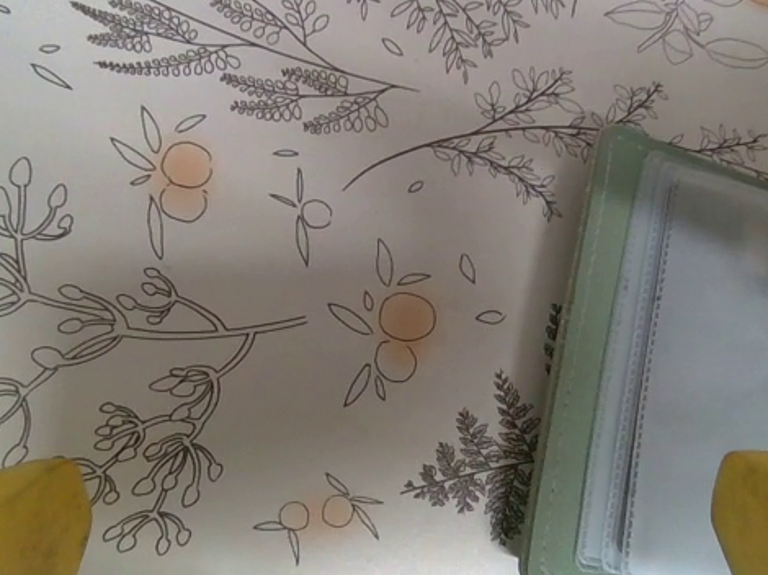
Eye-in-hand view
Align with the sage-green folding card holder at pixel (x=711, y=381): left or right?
Right
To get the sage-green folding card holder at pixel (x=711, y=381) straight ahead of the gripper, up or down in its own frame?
Down
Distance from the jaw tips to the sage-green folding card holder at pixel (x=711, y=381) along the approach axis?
About 5.3 cm
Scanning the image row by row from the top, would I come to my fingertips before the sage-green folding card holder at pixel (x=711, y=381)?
No
